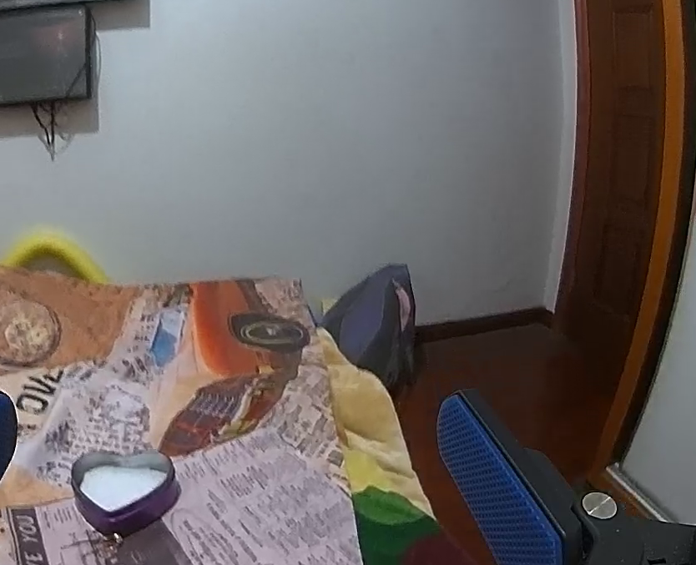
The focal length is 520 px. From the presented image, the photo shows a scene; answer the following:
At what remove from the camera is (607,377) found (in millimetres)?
1878

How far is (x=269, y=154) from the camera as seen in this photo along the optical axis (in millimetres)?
1620

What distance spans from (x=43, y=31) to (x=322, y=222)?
3.607 feet

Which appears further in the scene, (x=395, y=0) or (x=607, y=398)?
(x=607, y=398)

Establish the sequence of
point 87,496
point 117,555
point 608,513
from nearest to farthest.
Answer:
point 608,513 < point 117,555 < point 87,496

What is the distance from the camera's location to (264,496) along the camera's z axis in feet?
1.51

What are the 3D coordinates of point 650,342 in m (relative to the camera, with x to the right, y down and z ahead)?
(0.725, 0.145, 1.062)

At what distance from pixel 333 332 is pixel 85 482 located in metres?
1.32

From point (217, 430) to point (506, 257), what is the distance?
70.98 inches

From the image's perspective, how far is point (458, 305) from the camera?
212.5 cm

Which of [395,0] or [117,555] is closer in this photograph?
[117,555]

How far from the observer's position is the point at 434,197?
75.15 inches

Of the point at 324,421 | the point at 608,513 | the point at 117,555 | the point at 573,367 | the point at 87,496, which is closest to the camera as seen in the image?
the point at 608,513

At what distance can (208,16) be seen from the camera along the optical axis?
1.40 meters

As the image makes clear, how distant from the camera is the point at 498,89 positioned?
6.162 feet

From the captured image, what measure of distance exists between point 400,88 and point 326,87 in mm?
280

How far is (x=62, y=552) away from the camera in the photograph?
0.34 meters

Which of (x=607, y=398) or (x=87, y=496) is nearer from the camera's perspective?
(x=87, y=496)

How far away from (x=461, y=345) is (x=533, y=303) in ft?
1.51

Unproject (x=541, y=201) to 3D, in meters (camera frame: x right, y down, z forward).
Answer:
(0.857, -0.332, 2.128)

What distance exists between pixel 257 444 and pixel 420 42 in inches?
62.51

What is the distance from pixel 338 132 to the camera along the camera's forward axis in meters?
1.69

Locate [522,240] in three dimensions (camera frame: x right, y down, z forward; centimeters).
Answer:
(76.8, -16.8, 215.5)
